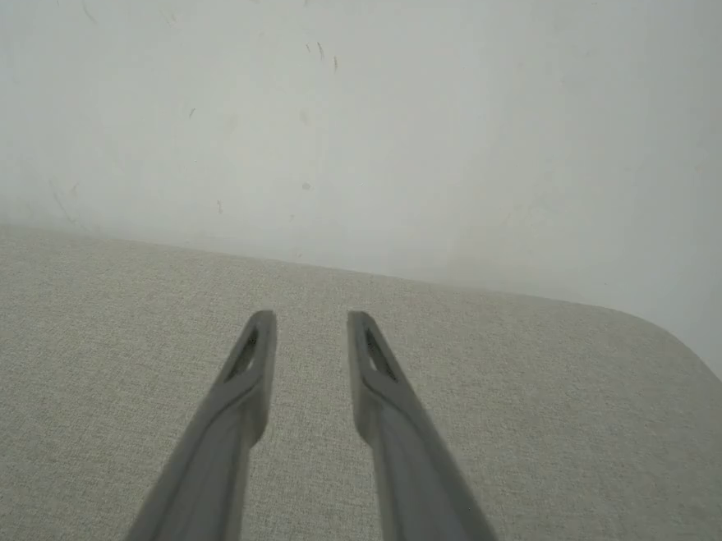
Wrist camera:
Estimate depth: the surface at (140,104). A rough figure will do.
approximately 19 inches
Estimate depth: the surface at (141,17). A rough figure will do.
approximately 17 inches
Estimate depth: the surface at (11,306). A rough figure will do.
approximately 12 inches
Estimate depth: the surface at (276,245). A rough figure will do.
approximately 23 inches
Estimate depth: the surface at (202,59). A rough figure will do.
approximately 18 inches
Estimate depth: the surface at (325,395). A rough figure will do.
approximately 11 inches
